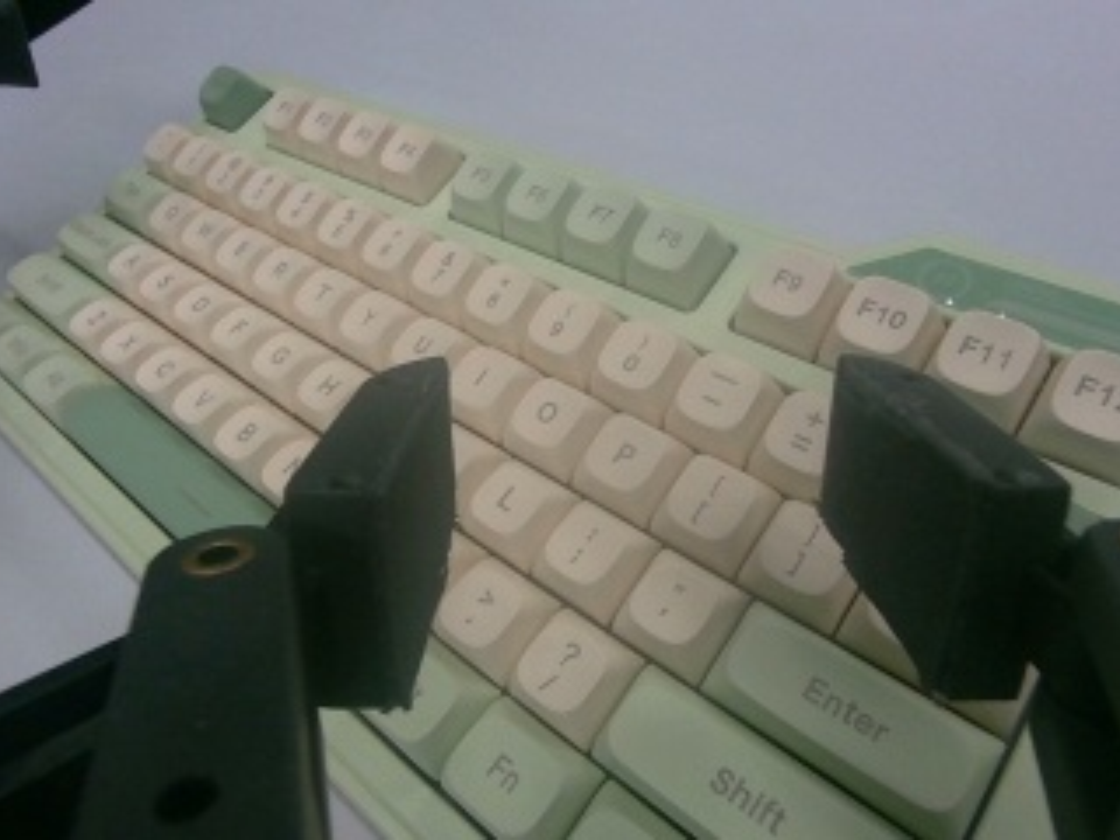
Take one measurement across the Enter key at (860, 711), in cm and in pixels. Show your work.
True size ≈ 1.7 cm
Opposite edges: (825, 772), (884, 672)
Size in pixels = √((884 - 825)² + (772 - 672)²) = 116 px
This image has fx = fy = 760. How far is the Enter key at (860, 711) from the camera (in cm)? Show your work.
Depth = focal length × true size / size in pixels = 760 × 1.7 / 116 = 11.1 cm
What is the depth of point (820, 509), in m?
0.123
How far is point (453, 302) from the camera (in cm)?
17.6
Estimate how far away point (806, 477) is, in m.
0.131
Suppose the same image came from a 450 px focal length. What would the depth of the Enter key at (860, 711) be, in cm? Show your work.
Depth = focal length × true size / size in pixels = 450 × 1.7 / 116 = 6.6 cm
